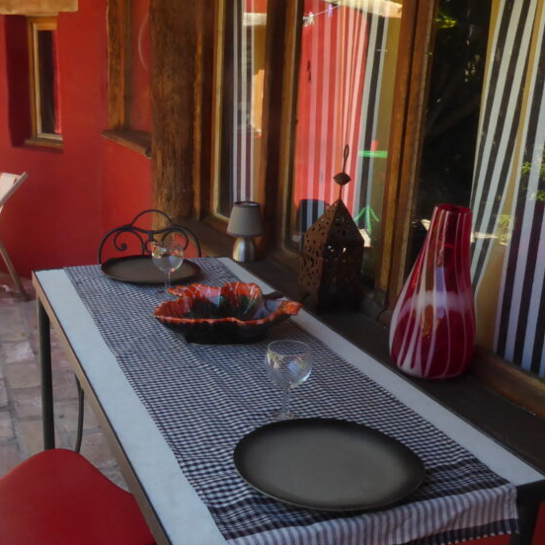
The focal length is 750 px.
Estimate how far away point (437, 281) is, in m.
1.642
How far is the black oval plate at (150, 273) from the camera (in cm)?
244.9
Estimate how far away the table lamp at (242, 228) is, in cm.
263.7
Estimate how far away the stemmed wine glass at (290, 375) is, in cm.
146.1
